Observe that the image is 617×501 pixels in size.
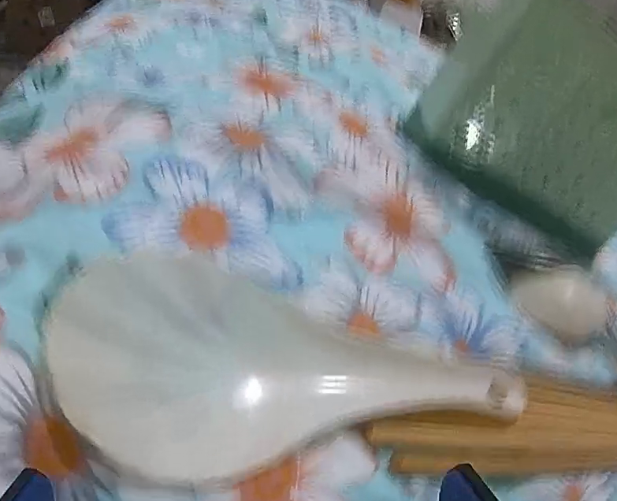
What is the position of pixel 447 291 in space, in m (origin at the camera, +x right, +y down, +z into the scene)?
(0.063, 0.017, 0.212)

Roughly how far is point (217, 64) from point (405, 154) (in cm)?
12.0

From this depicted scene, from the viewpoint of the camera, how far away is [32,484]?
0.083 m

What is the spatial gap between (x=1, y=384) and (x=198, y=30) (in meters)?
0.274

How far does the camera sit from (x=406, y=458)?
14.3 centimetres

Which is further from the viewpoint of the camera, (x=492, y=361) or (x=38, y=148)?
(x=492, y=361)

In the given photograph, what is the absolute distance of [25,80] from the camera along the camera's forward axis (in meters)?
0.227

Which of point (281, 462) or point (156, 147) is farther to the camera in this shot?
point (156, 147)

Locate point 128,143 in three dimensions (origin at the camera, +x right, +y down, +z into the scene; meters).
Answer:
(-0.068, -0.043, 0.176)

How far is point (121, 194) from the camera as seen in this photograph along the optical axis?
0.162 m

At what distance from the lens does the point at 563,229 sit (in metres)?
0.320

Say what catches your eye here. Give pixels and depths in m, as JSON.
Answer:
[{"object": "white rice paddle", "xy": [183, 367], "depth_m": 0.131}]

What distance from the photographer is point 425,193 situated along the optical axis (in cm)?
24.8

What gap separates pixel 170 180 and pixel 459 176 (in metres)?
0.186

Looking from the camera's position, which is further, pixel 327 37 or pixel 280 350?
pixel 327 37

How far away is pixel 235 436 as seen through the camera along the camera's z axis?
0.124 m

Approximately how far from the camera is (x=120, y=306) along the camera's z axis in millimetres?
130

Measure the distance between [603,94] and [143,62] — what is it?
271 mm
